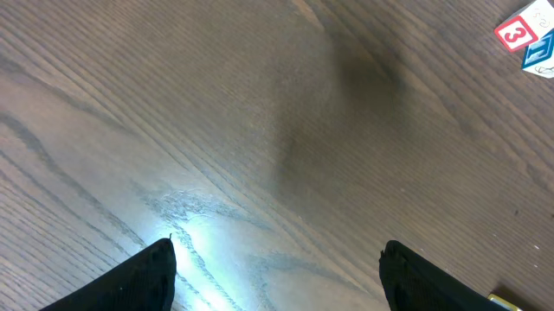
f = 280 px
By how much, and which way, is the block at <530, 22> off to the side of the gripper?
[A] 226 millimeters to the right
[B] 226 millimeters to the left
[A] 226 millimeters to the right
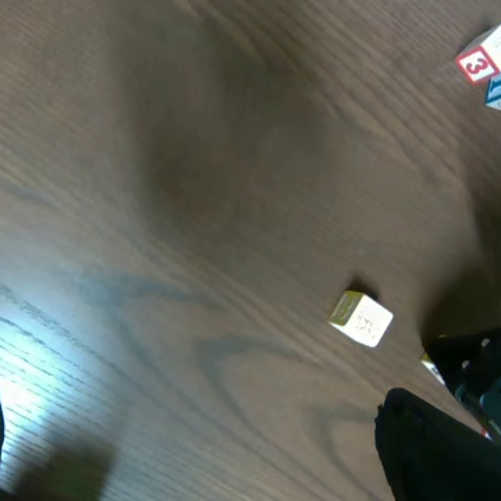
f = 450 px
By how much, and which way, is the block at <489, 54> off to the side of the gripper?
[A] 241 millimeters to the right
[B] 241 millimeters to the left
[A] 241 millimeters to the right
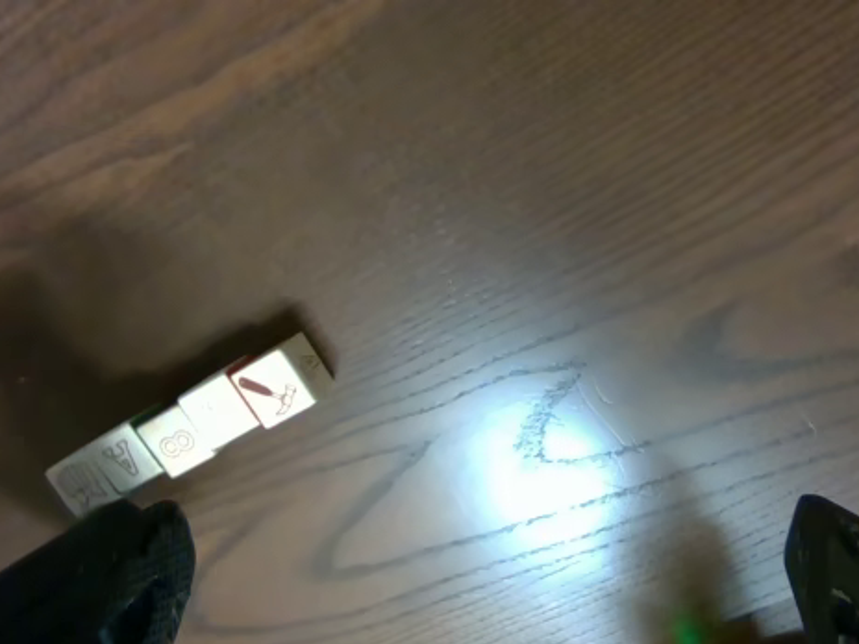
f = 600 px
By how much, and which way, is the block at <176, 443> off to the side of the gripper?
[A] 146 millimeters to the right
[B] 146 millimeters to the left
[B] 146 millimeters to the left
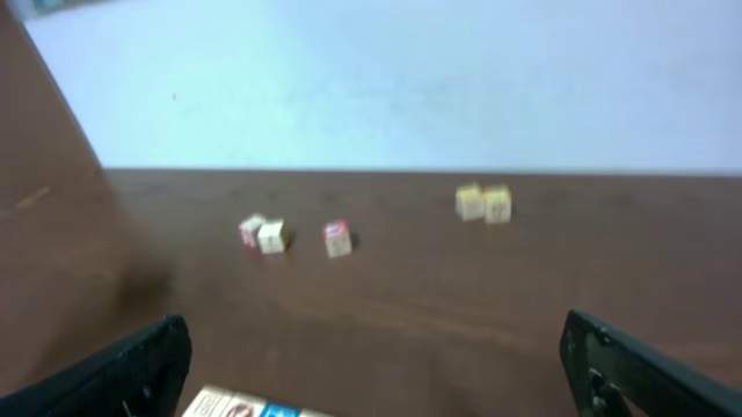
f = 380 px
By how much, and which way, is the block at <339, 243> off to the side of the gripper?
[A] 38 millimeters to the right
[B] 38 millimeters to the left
[B] 38 millimeters to the left
